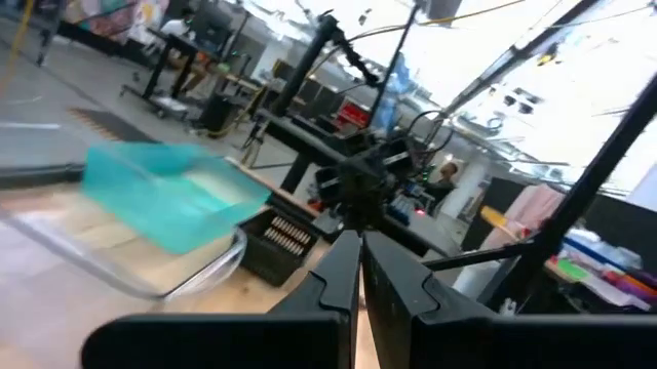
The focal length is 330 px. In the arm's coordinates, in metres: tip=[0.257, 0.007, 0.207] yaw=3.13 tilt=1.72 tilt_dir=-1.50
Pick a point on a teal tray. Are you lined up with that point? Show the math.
Teal tray: at (167, 205)
Where the gripper would land if lowered straight down: below the image
Gap right in the image ≈ -0.155 m
Gap up in the image ≈ 0.295 m
Image right, in the arm's axes = (cos(yaw), sin(yaw)) = (cos(3.13), sin(3.13)) = (-1.000, 0.012)
Image up, in the arm's axes = (-sin(yaw), cos(yaw)) = (-0.012, -1.000)
Move = gap right × image right + gap up × image up = -0.155 × (-1.000, 0.012) + 0.295 × (-0.012, -1.000) = (0.151, -0.297) m
Goal = tip + move = (0.257, 0.007) + (0.151, -0.297) = (0.408, -0.290) m
Length of the move = √(0.151² + (-0.297)²) = 0.333 m
Lined up (within 0.02 m)? 0.333 ≥ 0.02, so no
